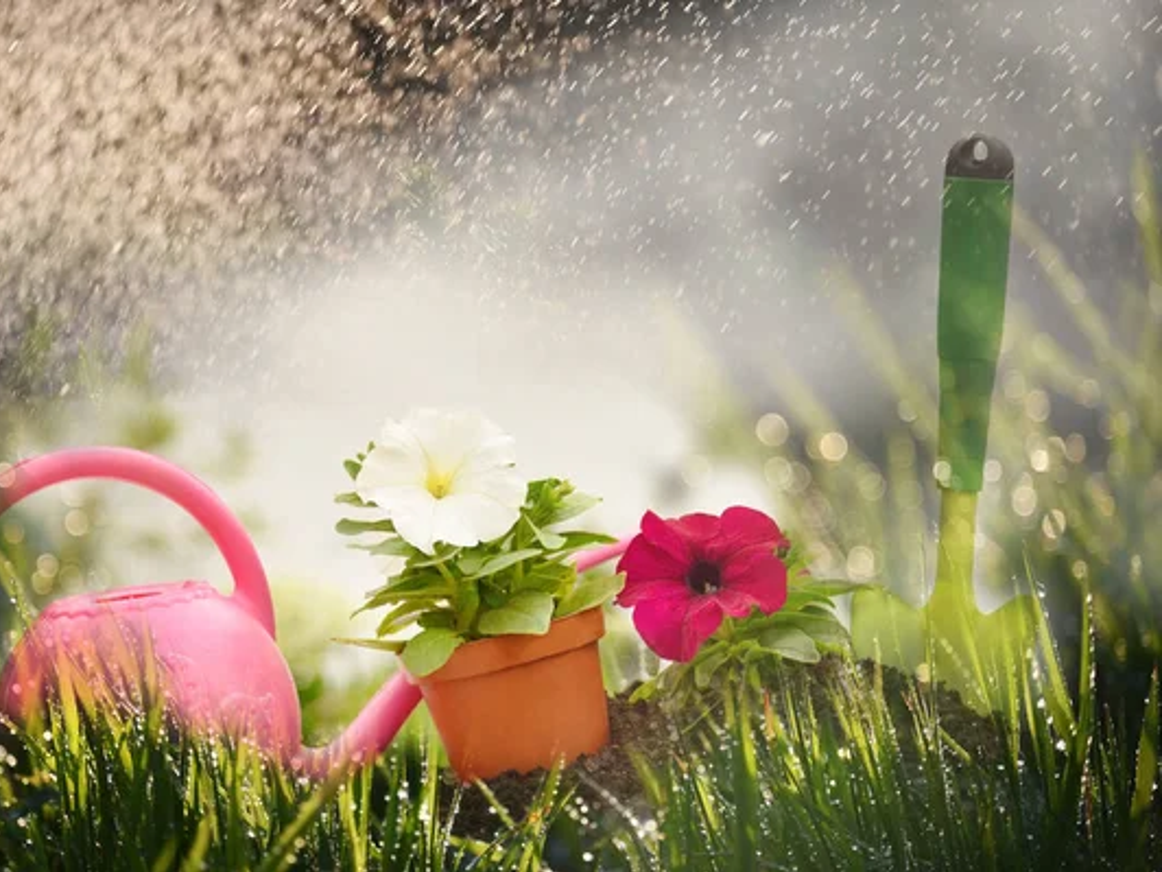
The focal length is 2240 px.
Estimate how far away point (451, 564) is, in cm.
93.3
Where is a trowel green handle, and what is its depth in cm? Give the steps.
Pixel: (973, 302)
Opposite edges: (959, 490), (981, 136)
Apparent size = √((981 − 959)² + (490 − 136)²) = 355 px
Real size ≈ 15.4 cm
Depth = focal length × real size ÷ apparent size = 2240 × 15.4 ÷ 355 = 97.2 cm
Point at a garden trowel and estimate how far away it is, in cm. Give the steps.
Pixel: (962, 451)
Opposite edges: (944, 682), (983, 136)
Apparent size = √((983 − 944)² + (682 − 136)²) = 547 px
Real size ≈ 23.8 cm
Depth = focal length × real size ÷ apparent size = 2240 × 23.8 ÷ 547 = 97.5 cm
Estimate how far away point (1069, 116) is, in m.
1.186
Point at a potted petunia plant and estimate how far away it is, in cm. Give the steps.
Pixel: (485, 588)
Opposite edges: (411, 414), (555, 759)
Apparent size = √((555 − 411)² + (759 − 414)²) = 374 px
Real size ≈ 15.7 cm
Depth = focal length × real size ÷ apparent size = 2240 × 15.7 ÷ 374 = 94.0 cm
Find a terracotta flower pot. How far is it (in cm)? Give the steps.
Pixel: (520, 700)
Opposite edges: (440, 733), (601, 667)
Apparent size = √((601 − 440)² + (733 − 667)²) = 174 px
Real size ≈ 7.4 cm
Depth = focal length × real size ÷ apparent size = 2240 × 7.4 ÷ 174 = 95.3 cm
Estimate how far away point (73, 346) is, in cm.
128.2
